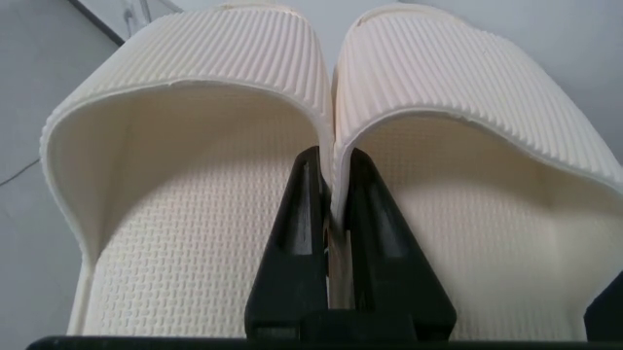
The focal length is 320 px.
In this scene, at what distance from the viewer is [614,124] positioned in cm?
39.3

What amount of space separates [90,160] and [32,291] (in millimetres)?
1111

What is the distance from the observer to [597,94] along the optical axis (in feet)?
1.273

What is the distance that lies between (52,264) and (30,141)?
0.540m

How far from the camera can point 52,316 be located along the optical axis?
0.930 meters

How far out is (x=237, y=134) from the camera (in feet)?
0.745

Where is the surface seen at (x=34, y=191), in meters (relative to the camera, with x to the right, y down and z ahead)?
(-0.970, 0.065, 1.119)

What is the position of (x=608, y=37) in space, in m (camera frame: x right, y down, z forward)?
(0.342, -0.154, 0.354)

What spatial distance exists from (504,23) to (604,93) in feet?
0.484

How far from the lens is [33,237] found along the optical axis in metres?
1.037

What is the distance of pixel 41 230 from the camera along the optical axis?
41.30 inches

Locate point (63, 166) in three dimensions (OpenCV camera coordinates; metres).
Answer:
(-0.130, -0.003, 0.168)

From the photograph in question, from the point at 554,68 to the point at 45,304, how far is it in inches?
52.68

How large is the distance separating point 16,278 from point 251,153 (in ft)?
3.891

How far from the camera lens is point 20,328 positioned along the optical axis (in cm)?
91.1

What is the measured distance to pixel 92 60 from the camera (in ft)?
4.745

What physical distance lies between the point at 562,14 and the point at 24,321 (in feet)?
4.586

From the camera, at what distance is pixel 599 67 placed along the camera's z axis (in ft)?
1.225
